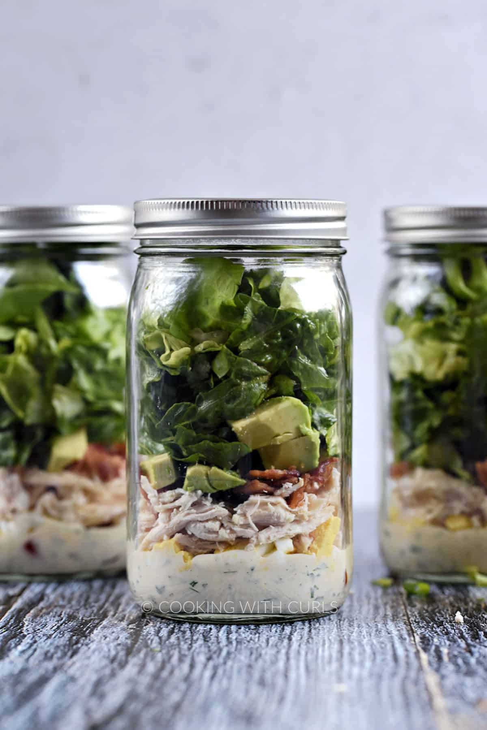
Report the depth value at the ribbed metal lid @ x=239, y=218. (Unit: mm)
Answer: 653 millimeters
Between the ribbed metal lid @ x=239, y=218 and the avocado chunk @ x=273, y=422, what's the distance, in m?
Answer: 0.09 meters
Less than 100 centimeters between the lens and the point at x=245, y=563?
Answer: yep
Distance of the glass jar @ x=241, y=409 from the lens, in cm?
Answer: 65 centimeters
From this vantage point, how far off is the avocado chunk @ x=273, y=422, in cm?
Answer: 65 centimeters
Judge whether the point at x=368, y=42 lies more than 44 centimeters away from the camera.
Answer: yep
